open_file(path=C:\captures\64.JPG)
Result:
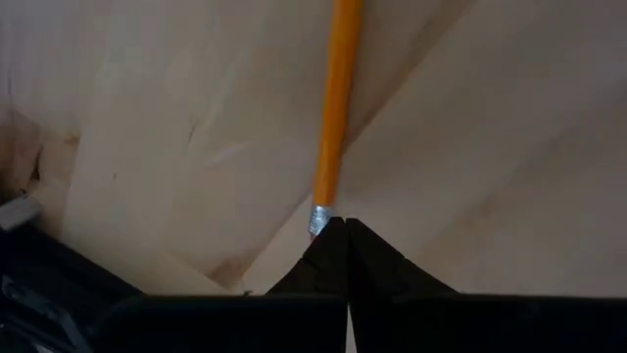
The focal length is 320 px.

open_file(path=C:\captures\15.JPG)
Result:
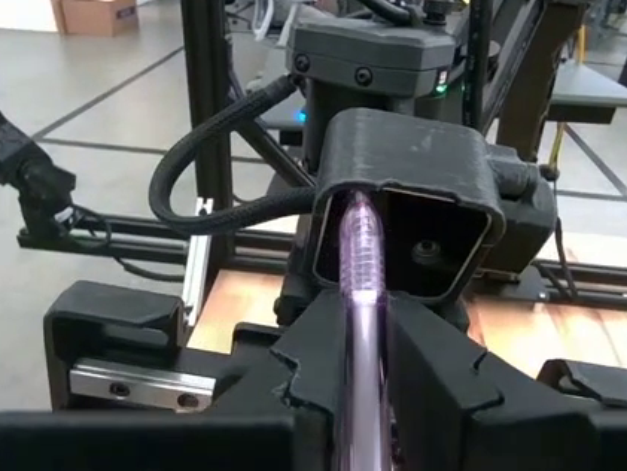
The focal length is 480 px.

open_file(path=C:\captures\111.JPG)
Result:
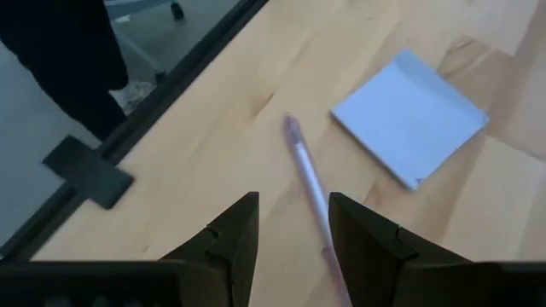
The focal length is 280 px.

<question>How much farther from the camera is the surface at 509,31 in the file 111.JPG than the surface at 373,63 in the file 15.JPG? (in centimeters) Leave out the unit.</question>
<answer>4.6</answer>
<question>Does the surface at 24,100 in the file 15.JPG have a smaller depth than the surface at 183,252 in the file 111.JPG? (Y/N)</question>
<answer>N</answer>
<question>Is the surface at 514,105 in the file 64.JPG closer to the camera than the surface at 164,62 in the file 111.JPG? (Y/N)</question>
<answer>Y</answer>
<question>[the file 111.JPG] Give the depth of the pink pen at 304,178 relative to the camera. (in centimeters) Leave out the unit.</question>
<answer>17.7</answer>
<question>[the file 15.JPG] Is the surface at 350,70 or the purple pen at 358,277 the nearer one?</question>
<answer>purple pen at 358,277</answer>
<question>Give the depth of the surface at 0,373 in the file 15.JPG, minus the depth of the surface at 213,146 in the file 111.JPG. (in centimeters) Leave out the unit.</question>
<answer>133.6</answer>
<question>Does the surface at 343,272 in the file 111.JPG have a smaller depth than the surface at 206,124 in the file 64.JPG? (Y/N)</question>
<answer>Y</answer>
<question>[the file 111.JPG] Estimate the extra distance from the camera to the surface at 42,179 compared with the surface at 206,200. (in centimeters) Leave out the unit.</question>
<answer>78.3</answer>
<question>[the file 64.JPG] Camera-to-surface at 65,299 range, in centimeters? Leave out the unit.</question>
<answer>16.4</answer>
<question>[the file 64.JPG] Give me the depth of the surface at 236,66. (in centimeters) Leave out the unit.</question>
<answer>11.0</answer>
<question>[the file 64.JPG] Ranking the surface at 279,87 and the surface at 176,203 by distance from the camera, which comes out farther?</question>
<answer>surface at 176,203</answer>
